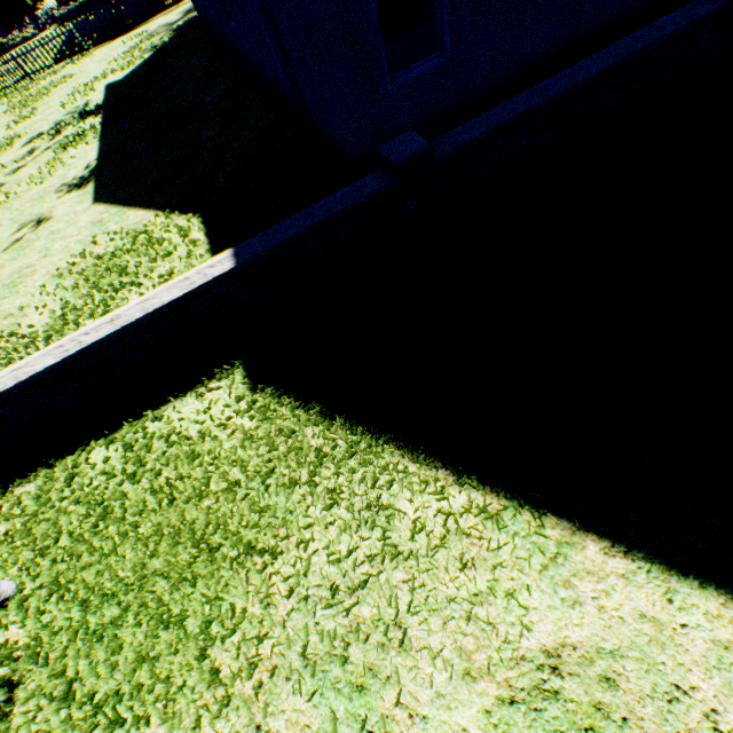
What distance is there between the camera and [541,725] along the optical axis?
2066 millimetres

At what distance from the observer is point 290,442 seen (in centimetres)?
351

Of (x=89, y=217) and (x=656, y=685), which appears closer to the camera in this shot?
(x=656, y=685)

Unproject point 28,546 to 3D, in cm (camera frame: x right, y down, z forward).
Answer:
(-336, 179, 364)

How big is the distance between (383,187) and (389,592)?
3.87 metres

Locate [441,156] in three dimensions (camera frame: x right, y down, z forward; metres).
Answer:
(0.83, -2.33, 4.07)

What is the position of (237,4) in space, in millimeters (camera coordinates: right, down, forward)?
(-2730, -7681, 7766)

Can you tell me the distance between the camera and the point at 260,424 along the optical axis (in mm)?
3641

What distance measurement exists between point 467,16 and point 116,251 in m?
6.71

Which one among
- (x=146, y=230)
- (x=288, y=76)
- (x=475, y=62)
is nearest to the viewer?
(x=475, y=62)

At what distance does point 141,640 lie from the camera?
9.43ft

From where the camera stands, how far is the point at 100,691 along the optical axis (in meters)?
2.79

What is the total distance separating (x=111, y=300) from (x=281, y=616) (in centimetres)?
537

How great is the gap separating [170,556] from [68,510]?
154cm

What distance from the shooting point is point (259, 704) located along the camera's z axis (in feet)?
8.11

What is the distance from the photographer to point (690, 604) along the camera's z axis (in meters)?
2.17

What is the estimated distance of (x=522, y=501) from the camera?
2.70m

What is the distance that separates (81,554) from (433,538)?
3299 millimetres

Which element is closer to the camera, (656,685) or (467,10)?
(656,685)

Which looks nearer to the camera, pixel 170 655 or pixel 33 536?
pixel 170 655

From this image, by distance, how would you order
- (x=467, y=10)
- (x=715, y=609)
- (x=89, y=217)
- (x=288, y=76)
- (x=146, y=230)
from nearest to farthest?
(x=715, y=609) → (x=467, y=10) → (x=146, y=230) → (x=288, y=76) → (x=89, y=217)

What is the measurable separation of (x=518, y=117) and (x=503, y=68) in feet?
8.20

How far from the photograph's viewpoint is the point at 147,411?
4.26m
